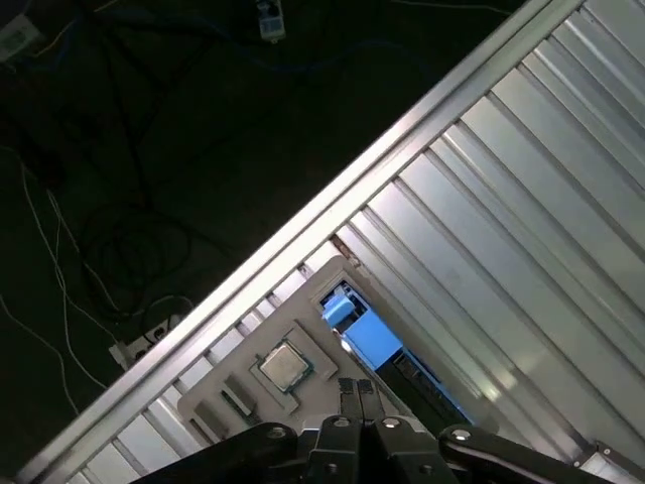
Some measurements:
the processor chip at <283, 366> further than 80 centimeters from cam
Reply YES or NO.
NO

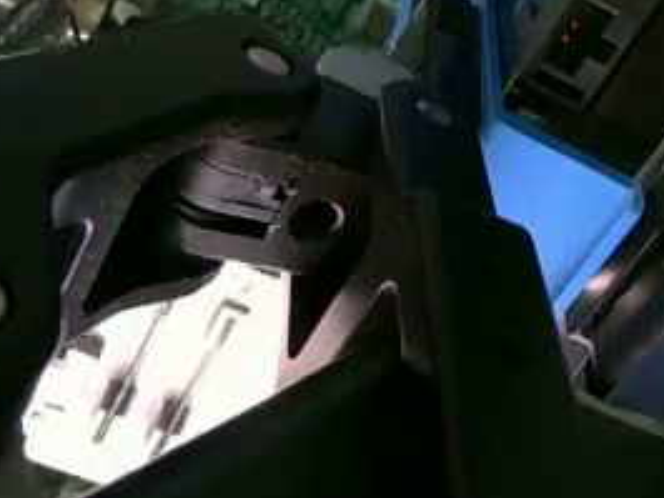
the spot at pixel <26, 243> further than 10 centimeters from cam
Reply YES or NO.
NO

